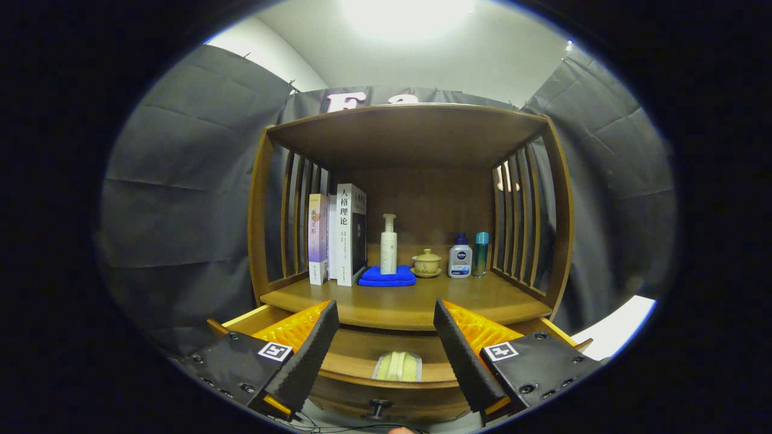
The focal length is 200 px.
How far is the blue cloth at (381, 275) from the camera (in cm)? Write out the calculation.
Actual span: about 12.5 cm
Edge pixels: (360, 276), (414, 275)
Apparent span = sqrt((414 - 360)^2 + (276 - 275)^2) = 54 px
Depth = focal length * actual span / apparent span = 200 * 12.5 / 54 = 46.3 cm
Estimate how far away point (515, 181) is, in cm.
41.0
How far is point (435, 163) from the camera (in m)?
0.549
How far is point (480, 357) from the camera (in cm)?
6.5
